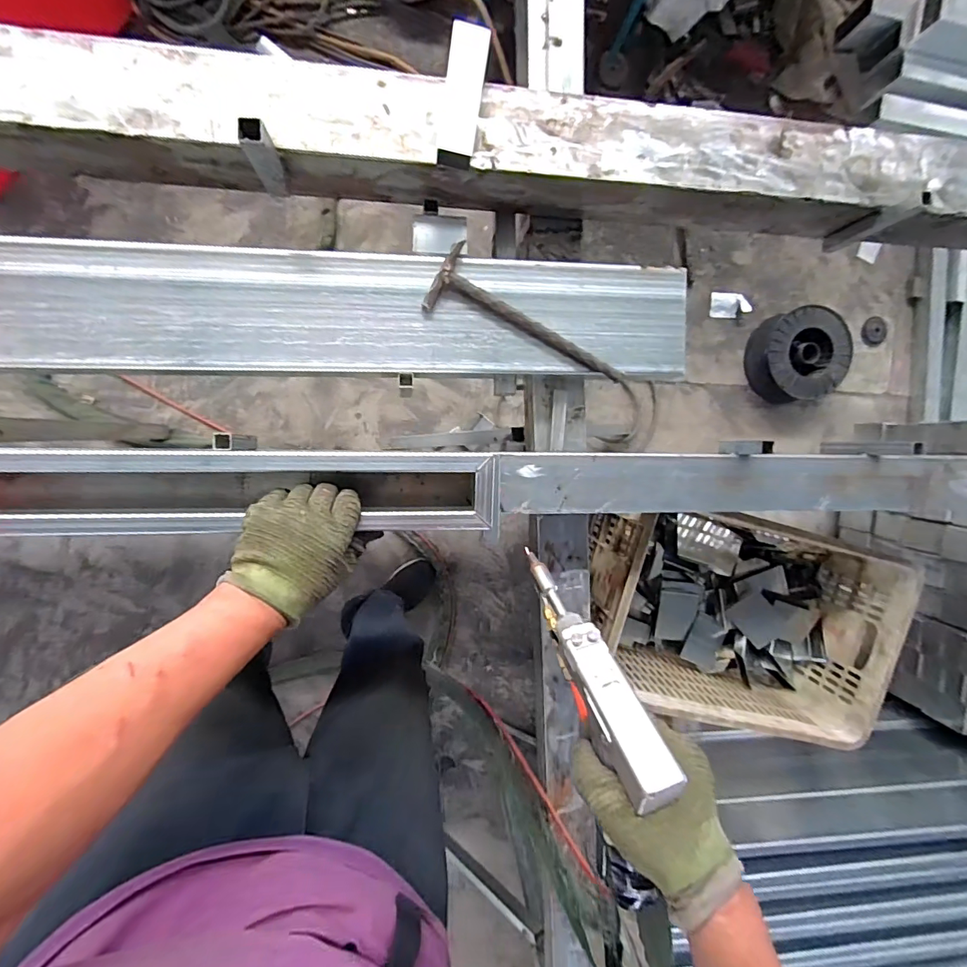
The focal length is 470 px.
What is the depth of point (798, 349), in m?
1.290
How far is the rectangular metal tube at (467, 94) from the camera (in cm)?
52.1
